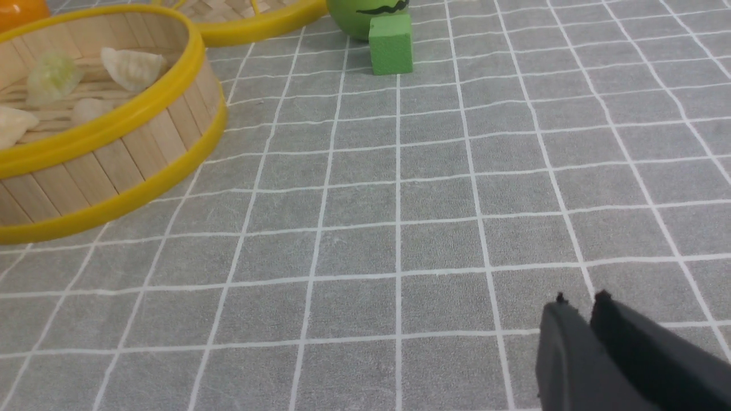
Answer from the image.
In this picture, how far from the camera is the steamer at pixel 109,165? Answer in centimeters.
Roughly 33.1 cm.
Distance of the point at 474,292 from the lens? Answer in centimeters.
Roughly 27.0 cm.
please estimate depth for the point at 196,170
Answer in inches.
Roughly 14.9 in.
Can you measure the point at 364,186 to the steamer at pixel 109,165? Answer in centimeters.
Roughly 16.3 cm.
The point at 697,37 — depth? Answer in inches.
Roughly 16.8 in.
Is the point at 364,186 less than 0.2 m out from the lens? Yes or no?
No.
